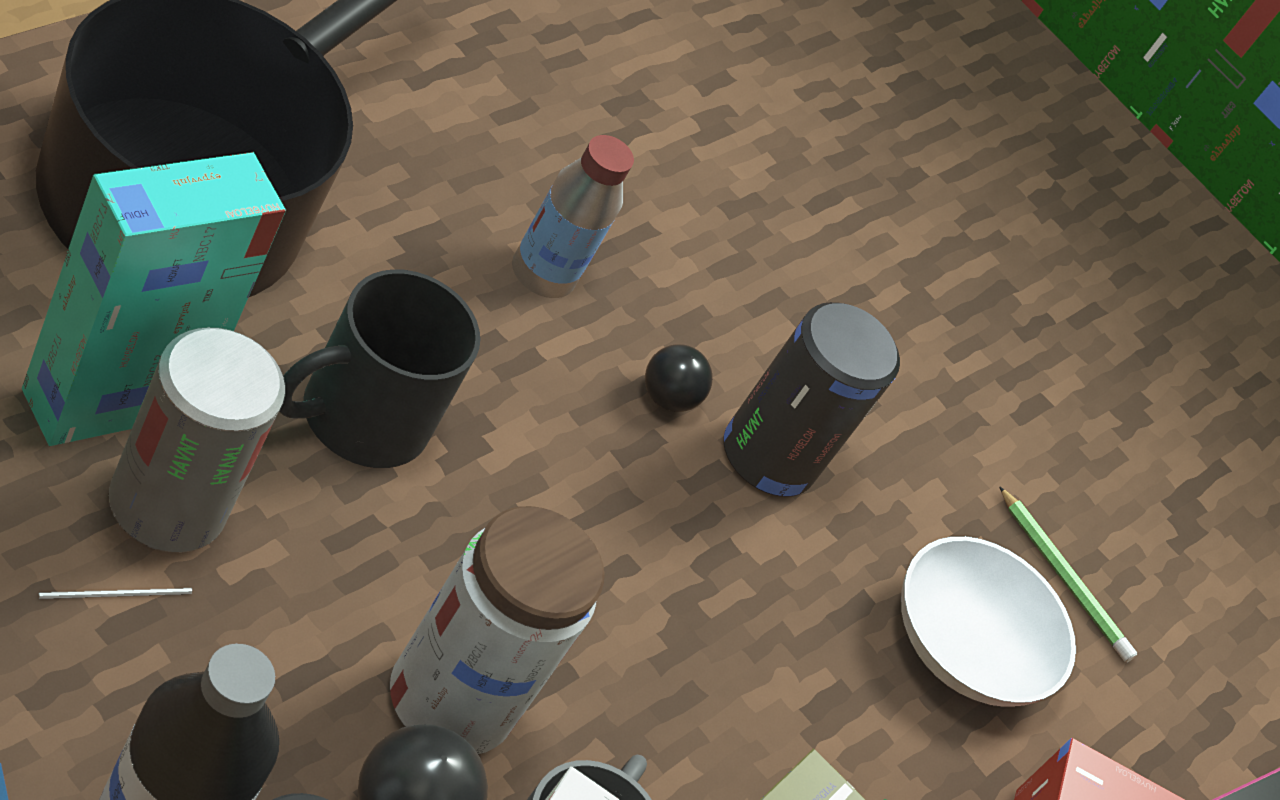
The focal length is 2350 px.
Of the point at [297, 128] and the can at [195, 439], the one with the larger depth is the point at [297, 128].
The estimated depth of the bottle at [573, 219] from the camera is 1.45 meters.
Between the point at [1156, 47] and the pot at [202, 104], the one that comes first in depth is the pot at [202, 104].
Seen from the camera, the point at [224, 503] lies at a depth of 1.25 meters.
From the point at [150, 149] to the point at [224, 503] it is 0.29 meters.
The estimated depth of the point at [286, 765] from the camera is 1.22 meters.
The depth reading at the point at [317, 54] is 1.42 meters.
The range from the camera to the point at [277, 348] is 1.39 meters.
